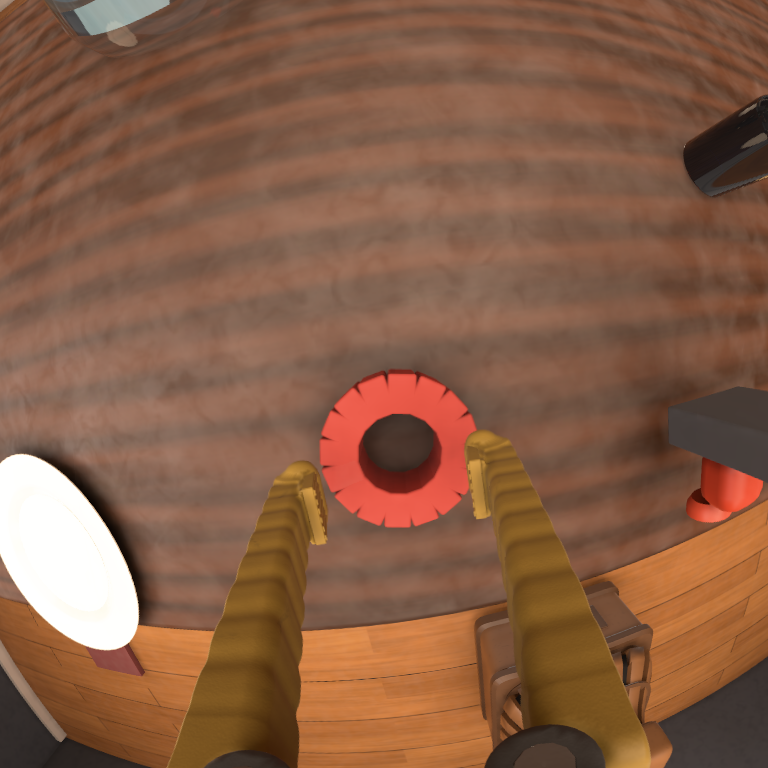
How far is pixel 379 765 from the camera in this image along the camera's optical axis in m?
1.280

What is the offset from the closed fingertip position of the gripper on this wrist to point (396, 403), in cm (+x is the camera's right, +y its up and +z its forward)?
(0.2, 4.4, 3.6)

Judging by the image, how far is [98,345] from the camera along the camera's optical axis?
1.024 ft

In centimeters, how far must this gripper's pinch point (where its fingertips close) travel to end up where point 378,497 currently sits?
5.0

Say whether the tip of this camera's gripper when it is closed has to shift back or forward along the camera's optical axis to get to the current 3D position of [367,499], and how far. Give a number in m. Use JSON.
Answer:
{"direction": "forward", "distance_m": 0.044}

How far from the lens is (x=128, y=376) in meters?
0.315

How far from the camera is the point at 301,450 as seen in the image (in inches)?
12.54

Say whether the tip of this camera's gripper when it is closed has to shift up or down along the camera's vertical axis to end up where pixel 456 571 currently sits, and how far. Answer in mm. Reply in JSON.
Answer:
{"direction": "down", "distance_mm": 112}

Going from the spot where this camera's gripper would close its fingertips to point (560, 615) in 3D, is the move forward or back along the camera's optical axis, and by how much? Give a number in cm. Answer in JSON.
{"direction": "back", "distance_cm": 15.4}

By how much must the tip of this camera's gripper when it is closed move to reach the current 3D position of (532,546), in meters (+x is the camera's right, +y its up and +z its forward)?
(0.037, 0.009, -0.123)

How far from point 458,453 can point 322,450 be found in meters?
0.093

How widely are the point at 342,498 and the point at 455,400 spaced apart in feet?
0.339

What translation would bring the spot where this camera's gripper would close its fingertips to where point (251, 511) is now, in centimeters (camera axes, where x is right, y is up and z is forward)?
(-12.2, -5.5, 9.8)

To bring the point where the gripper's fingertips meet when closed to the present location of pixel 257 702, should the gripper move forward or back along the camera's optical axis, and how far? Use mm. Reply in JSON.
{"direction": "back", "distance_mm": 166}

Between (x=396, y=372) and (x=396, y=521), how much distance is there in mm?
105

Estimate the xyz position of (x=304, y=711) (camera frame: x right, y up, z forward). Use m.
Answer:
(-0.328, -1.351, 1.238)

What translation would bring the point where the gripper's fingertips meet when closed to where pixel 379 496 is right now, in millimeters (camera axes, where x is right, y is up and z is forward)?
(-9, -22, 43)

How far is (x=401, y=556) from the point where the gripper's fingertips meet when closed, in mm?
138

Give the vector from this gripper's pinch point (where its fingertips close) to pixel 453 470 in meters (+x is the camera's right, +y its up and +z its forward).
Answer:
(0.041, -0.003, 0.041)

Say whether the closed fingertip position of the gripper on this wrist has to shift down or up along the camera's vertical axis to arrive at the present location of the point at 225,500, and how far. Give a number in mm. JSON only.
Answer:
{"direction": "down", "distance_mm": 47}
